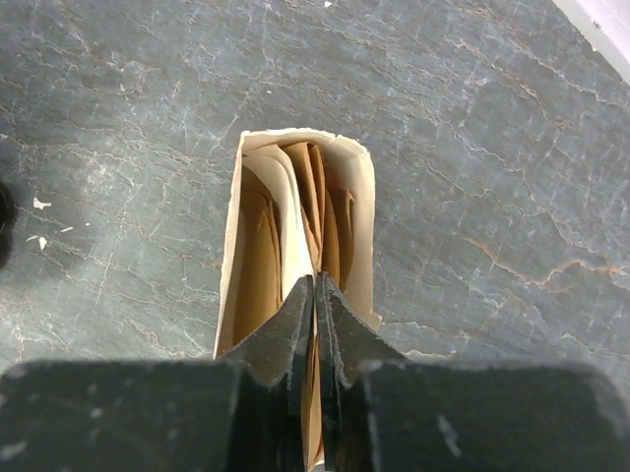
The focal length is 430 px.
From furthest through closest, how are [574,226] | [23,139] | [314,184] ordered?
[574,226] > [23,139] > [314,184]

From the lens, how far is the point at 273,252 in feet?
0.662

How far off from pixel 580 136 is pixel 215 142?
28.3cm

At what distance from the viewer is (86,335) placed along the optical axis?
0.937ft

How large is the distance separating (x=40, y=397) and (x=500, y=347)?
359 millimetres

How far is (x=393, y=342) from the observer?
0.323 m

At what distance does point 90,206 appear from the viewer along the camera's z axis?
27.9cm

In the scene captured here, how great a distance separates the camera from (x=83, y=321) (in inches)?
11.20

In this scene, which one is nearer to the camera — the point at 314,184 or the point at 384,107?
the point at 314,184

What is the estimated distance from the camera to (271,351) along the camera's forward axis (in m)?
0.083

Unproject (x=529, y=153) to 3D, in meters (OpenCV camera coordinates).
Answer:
(0.167, -0.064, 0.328)

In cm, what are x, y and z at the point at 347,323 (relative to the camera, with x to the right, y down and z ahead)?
(0.8, 2.1, 10.0)

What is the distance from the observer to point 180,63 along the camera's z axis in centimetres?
28.1

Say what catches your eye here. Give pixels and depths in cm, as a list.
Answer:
- brown paper coffee filter [311,197]: 17.6 cm

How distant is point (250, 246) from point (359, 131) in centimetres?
14.4

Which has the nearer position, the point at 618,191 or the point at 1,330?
the point at 1,330

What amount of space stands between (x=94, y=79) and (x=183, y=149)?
0.070 metres

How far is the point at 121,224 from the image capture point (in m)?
0.283
